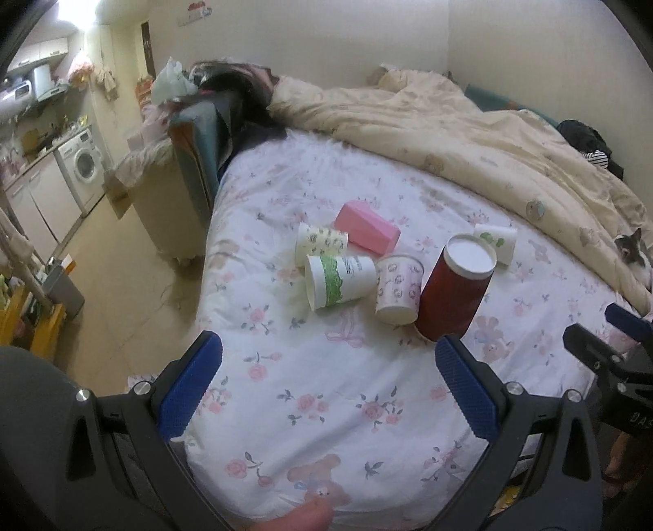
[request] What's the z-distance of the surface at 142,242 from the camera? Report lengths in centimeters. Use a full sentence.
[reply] In this image, the depth of the surface at 142,242 is roughly 119.2 cm.
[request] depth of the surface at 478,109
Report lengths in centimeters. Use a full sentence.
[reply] Looking through the camera, the surface at 478,109 is about 89.1 cm away.
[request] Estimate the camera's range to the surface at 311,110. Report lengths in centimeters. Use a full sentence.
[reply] Seen from the camera, the surface at 311,110 lies at a depth of 83.8 cm.
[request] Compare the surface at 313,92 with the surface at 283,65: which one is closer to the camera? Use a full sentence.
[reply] Between the surface at 313,92 and the surface at 283,65, the one that comes first in depth is the surface at 313,92.
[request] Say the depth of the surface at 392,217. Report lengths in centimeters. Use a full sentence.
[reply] In this image, the depth of the surface at 392,217 is roughly 48.2 cm.
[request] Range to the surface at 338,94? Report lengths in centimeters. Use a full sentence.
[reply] Looking through the camera, the surface at 338,94 is about 115.1 cm away.
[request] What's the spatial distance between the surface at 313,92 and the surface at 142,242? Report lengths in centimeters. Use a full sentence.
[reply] Going straight from the surface at 313,92 to the surface at 142,242 covers 126.5 cm.
